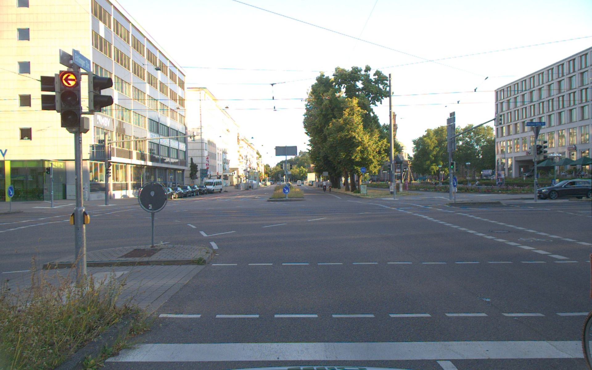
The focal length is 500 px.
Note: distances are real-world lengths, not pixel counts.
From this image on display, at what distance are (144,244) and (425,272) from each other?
791cm

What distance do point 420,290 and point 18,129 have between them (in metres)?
55.2

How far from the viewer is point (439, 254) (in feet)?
36.7

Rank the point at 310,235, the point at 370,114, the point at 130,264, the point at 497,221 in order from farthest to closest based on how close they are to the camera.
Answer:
the point at 370,114 → the point at 497,221 → the point at 310,235 → the point at 130,264

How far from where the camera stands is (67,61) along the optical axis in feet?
24.8

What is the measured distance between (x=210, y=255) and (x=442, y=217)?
488 inches

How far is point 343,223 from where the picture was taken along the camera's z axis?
18.3 metres

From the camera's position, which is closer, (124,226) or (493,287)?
(493,287)

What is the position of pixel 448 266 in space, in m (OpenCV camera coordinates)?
(2.84, 1.54, 9.56)

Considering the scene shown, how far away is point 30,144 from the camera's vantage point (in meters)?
52.3

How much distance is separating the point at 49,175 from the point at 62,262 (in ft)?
145

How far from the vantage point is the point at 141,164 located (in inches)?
2735

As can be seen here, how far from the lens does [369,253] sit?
1126 cm

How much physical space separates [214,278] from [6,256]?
6.88 metres

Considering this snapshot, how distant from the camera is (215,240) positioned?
13783 millimetres

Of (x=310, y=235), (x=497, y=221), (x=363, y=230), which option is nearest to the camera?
(x=310, y=235)

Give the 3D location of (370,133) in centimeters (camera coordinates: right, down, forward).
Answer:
(850, -563, 6087)

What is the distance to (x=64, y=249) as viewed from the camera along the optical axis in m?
12.8

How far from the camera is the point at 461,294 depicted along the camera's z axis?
7127 millimetres

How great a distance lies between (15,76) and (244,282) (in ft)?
178

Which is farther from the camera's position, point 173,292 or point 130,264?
point 130,264

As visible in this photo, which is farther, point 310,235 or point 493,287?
point 310,235

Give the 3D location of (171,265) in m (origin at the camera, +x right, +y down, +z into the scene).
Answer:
(-2.48, 1.54, 9.57)
